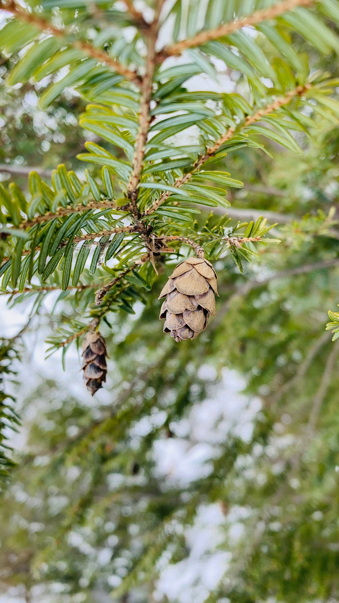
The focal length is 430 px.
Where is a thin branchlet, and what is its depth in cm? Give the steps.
Pixel: (228, 137)
Edge pixels: (145, 212), (309, 84)
Apparent size = √((309 − 145)² + (212 − 84)²) = 208 px
Real size ≈ 5.3 cm
Depth = focal length × real size / apparent size = 430 × 5.3 / 208 = 11.0 cm
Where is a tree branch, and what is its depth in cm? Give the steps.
Pixel: (142, 119)
Edge pixels: (133, 212), (155, 25)
Apparent size = √((155 − 133)² + (212 − 25)²) = 188 px
Real size ≈ 3.9 cm
Depth = focal length × real size / apparent size = 430 × 3.9 / 188 = 8.9 cm
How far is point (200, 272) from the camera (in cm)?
11.6
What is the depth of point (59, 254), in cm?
12.1
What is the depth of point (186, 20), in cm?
8.1
